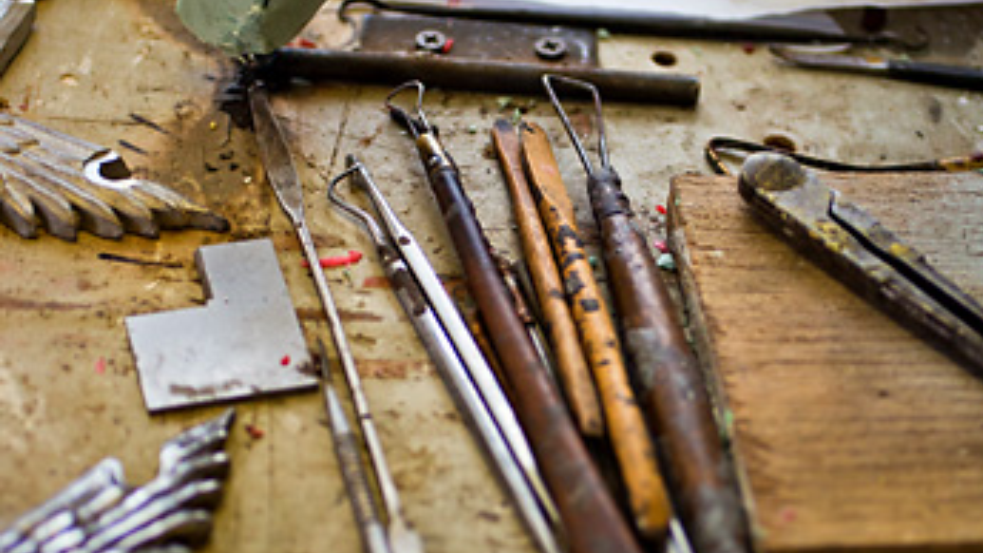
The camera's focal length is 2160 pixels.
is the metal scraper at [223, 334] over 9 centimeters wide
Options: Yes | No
No
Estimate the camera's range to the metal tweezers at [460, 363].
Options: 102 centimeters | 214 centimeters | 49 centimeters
49 centimeters
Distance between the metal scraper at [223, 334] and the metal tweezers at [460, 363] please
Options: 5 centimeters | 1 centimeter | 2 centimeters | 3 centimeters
5 centimeters
